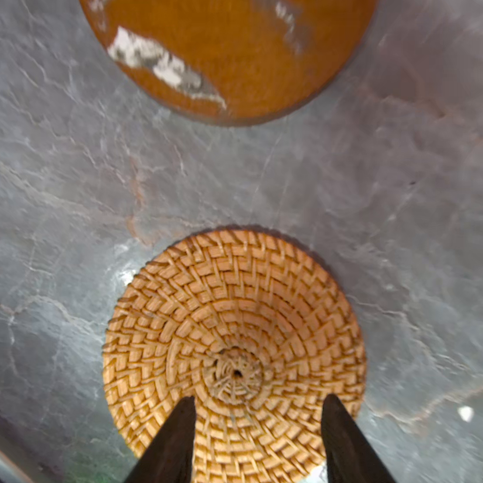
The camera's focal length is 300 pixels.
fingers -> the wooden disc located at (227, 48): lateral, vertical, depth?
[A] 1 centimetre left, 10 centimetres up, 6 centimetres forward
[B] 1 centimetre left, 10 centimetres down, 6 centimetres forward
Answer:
[A]
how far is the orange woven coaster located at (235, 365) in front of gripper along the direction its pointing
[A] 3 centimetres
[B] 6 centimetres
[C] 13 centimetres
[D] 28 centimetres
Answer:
[A]
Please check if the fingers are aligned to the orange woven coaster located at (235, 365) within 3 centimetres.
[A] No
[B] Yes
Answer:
[B]
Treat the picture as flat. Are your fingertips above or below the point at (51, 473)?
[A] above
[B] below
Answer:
[A]
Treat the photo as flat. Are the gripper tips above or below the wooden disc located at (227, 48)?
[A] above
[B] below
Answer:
[B]
